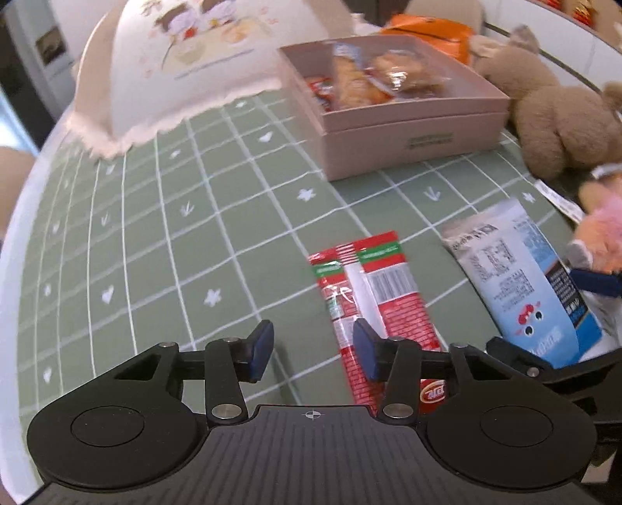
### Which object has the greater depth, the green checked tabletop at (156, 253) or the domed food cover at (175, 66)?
The domed food cover is further away.

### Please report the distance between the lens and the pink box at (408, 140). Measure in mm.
I'd say 227 mm.

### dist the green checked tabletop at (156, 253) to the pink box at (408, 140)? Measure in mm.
It comes to 238 mm.

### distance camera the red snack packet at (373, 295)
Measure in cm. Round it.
Looks like 18 cm.

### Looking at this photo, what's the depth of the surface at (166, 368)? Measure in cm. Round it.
Roughly 8 cm.

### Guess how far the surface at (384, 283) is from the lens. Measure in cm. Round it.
Looks like 19 cm.

